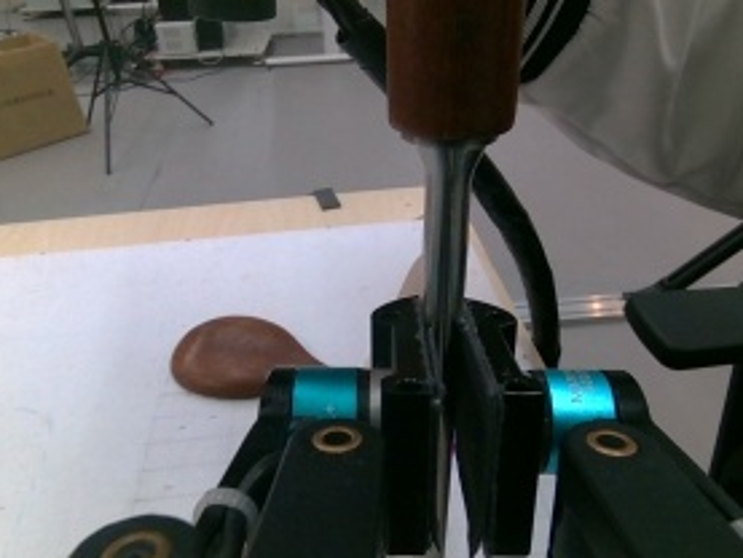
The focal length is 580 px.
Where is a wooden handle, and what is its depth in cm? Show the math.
Pixel: (454, 36)
Endpoints: (387, 71), (519, 71)
Size in the image = 519 - 387 = 132 px
Actual size ~ 1.9 cm
Distance = focal length * actual size / size in the image = 580 * 1.9 / 132 = 8.3 cm
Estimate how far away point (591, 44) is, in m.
0.263
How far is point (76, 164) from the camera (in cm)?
225.3
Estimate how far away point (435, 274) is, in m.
0.096
